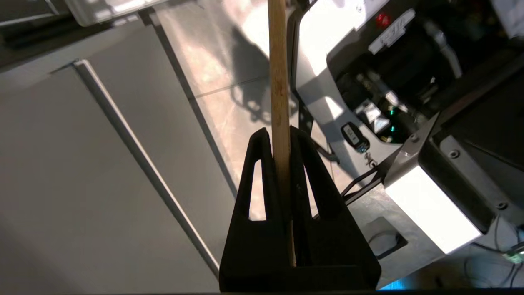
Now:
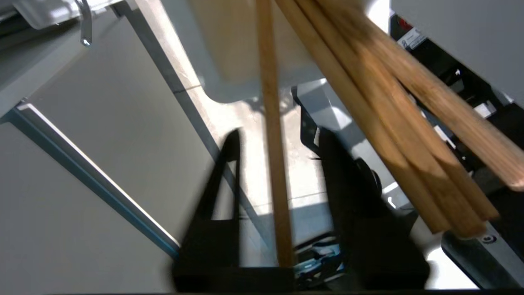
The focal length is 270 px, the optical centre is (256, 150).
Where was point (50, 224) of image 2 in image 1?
[91, 153]
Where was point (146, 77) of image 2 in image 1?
[165, 74]
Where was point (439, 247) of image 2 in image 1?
[416, 166]
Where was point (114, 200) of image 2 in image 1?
[138, 156]
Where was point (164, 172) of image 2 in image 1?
[176, 153]
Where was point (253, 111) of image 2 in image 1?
[254, 120]
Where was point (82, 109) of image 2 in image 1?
[118, 80]
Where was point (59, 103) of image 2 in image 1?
[102, 69]
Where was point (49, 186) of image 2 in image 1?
[92, 125]
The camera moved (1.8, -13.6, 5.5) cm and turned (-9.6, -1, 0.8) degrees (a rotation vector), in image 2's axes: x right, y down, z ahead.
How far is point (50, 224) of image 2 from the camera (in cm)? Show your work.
Same point in image 1: (91, 153)
Lens distortion: small
Corrected for the turn = (91, 153) rotated by (9.6, 1, -0.8) degrees = (95, 110)
Parallax in y = 110 - 224 = -114 px
Pixels from centre = 110 - 150 = -40 px
Depth = (focal length × move down - pixels from centre × move ahead) / parallax = (270 × (-13.6) - (-40) × 5.5) / (-114) = (-3672 - (-220)) / (-114) = -3452 / (-114) = 30.3 cm
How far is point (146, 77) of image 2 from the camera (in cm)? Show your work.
Same point in image 1: (165, 74)
Lens distortion: small
Corrected for the turn = (165, 74) rotated by (9.6, 1, -0.8) degrees = (163, 24)
Parallax in y = 24 - 77 = -53 px
Pixels from centre = 24 - 150 = -126 px
Depth = (focal length × move down - pixels from centre × move ahead) / parallax = (270 × (-13.6) - (-126) × 5.5) / (-53) = (-3672 - (-693)) / (-53) = -2979 / (-53) = 56.2 cm
